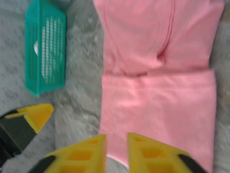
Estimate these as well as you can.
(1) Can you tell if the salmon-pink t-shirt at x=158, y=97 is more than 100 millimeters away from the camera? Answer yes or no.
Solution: yes
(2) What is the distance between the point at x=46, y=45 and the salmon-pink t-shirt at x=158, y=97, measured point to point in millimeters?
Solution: about 421 millimeters
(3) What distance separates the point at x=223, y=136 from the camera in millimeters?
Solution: about 173 millimeters
